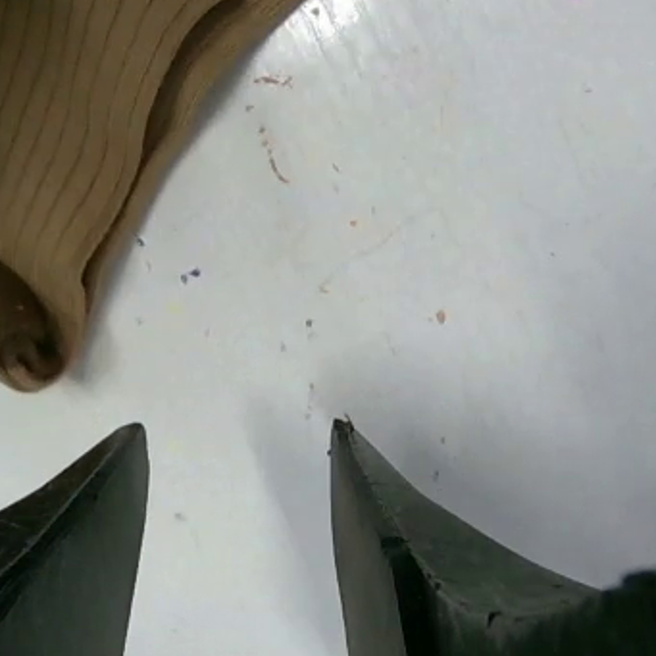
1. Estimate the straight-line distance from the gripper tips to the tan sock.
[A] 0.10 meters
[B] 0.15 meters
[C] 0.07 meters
A
